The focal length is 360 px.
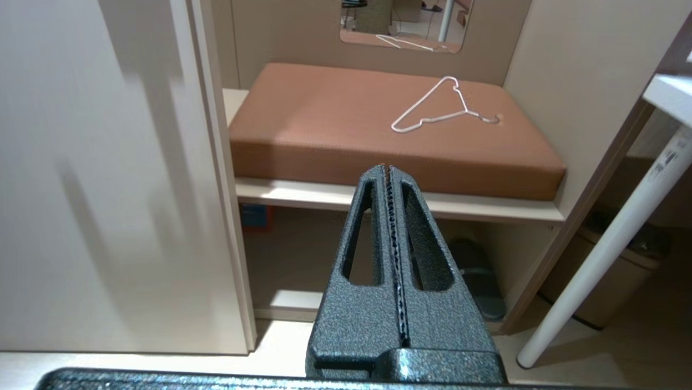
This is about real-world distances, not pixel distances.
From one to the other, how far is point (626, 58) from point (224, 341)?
38.40 inches

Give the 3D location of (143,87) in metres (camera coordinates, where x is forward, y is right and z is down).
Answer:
(0.468, -0.263, -0.140)

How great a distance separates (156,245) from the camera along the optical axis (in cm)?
64.3

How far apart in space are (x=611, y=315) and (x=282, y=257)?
93.0 centimetres

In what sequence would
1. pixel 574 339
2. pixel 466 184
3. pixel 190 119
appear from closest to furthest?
pixel 190 119 < pixel 466 184 < pixel 574 339

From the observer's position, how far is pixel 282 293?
37.49 inches

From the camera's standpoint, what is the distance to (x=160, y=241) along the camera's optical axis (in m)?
0.635

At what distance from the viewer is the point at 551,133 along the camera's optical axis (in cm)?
78.4

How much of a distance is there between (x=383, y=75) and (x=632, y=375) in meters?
1.048

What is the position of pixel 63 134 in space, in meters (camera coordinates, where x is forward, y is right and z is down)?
(0.506, -0.396, -0.085)

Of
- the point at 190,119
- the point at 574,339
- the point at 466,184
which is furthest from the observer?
the point at 574,339

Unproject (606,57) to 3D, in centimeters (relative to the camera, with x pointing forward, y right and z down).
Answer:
(63.4, 46.8, -24.7)

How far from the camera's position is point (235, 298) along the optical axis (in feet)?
2.427

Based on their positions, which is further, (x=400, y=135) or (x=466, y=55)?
(x=466, y=55)

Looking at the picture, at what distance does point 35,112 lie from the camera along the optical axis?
486mm

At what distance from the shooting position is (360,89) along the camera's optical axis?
2.981ft

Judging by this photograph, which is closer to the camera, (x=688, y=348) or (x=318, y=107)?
(x=318, y=107)

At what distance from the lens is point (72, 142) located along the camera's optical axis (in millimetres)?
515

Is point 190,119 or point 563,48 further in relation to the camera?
point 563,48

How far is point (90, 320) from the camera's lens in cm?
77.7

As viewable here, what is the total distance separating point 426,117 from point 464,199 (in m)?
0.210

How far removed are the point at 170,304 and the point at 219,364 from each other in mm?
223

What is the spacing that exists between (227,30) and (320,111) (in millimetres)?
431
